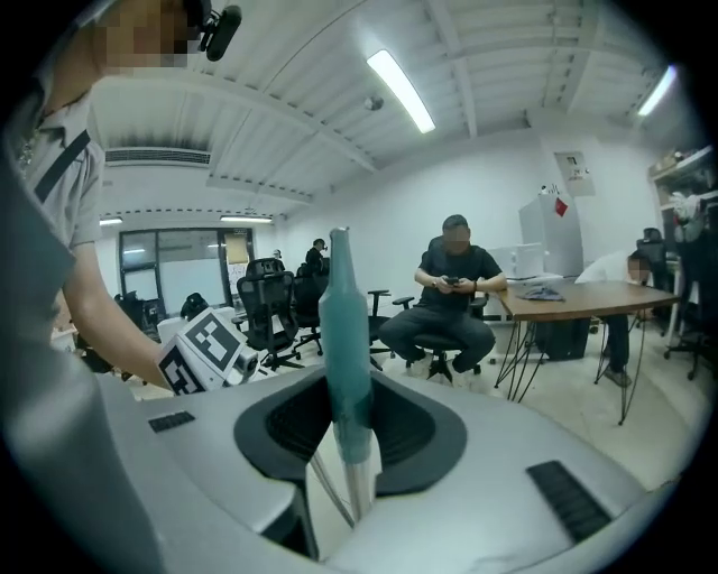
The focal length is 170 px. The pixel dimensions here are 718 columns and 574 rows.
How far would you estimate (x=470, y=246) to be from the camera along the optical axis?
3.339ft

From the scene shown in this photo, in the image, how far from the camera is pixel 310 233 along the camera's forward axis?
12.583ft

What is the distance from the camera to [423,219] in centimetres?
230.8

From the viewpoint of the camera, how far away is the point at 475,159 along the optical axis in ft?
5.581

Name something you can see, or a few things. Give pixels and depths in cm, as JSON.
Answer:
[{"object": "broom handle", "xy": [343, 359], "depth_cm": 7.9}]

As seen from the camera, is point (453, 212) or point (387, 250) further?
point (387, 250)

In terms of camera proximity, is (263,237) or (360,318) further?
(263,237)

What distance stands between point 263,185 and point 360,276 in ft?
8.309

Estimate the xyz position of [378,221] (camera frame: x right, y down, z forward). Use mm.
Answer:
(423, -1067, 2755)

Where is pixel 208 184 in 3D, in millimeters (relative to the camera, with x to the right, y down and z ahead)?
(-2348, -1613, 1980)

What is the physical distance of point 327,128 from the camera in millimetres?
1672

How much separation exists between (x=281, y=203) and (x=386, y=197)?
2565mm

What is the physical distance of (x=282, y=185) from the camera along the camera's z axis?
2950 mm

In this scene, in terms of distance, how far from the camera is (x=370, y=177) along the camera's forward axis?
272.4cm

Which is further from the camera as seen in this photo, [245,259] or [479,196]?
[245,259]

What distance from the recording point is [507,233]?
165.2cm

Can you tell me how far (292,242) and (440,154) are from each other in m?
3.844

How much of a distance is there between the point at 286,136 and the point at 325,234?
2.044 m
